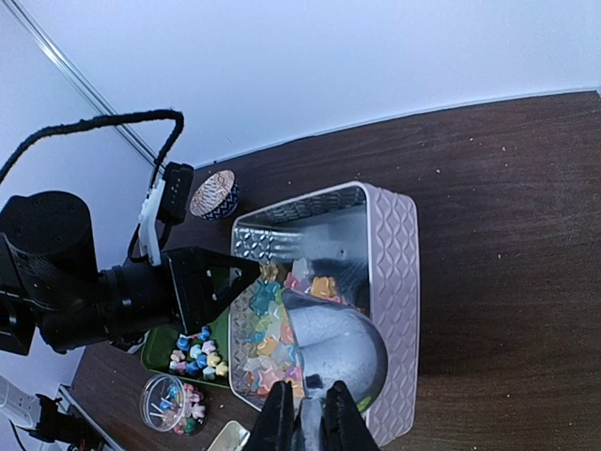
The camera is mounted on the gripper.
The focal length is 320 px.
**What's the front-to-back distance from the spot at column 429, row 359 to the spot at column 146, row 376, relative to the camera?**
17.7 centimetres farther.

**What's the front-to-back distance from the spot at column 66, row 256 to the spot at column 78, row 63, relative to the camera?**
52.0 centimetres farther.

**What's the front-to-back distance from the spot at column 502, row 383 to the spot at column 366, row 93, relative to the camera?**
33.2 centimetres farther.

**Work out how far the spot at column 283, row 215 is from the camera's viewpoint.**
The camera is 29.5 centimetres from the spot at column 283, row 215.

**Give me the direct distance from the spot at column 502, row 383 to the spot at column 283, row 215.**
~27.8 centimetres

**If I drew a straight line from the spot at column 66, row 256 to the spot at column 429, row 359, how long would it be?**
~33.5 centimetres

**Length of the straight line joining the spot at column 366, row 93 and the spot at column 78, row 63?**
About 79.2 centimetres, straight-line.

